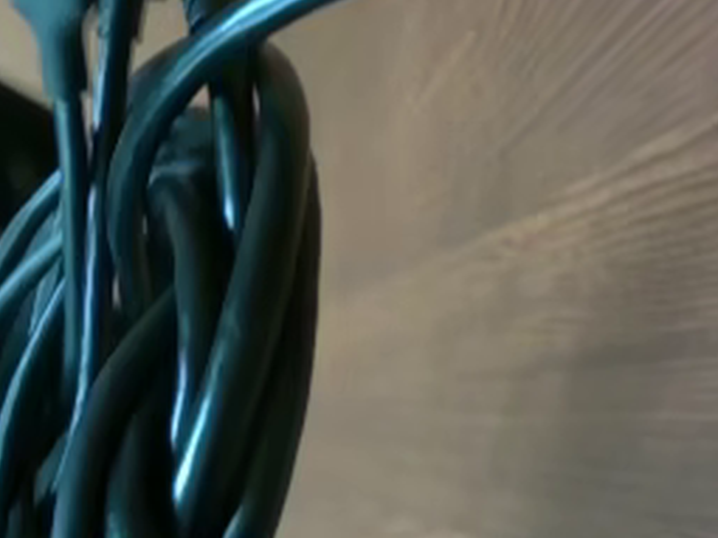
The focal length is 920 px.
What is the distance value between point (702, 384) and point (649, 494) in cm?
5.2

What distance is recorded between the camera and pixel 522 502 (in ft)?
1.514

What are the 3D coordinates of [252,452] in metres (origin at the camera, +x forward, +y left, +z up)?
(0.086, 0.010, -0.017)

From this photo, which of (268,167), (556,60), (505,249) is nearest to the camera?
(268,167)

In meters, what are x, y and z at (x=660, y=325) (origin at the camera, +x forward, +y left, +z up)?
(0.368, -0.109, -0.022)

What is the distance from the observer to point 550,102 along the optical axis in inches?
18.00

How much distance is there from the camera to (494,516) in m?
0.491

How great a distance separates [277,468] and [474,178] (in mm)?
458

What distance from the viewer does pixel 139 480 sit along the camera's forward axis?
0.081 m

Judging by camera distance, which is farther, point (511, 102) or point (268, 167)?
point (511, 102)

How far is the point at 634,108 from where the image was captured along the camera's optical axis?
39.2 cm

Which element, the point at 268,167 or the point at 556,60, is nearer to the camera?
the point at 268,167

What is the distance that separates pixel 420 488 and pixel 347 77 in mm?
363

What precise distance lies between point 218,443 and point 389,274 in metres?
0.583

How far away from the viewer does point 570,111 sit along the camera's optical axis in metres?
0.440

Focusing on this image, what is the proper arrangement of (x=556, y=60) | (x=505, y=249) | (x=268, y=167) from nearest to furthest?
(x=268, y=167), (x=556, y=60), (x=505, y=249)

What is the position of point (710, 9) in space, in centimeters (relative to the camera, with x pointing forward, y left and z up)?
(35.1, -11.8, 8.9)

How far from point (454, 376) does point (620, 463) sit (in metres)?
0.168

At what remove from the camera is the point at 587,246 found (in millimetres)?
421

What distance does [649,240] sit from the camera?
37.7 centimetres

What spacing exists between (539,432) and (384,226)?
0.266 m

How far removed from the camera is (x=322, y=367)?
0.835 m
